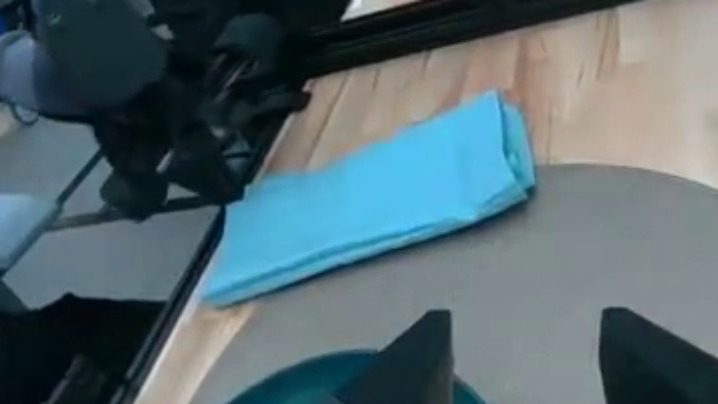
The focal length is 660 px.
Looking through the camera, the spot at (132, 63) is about 0.460 m away.
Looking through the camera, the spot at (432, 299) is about 0.389 m away.
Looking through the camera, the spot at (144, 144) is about 0.498 m away.
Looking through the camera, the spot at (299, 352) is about 0.405 m away.
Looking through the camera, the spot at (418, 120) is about 0.546 m away.
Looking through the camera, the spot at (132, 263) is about 2.166 m away.
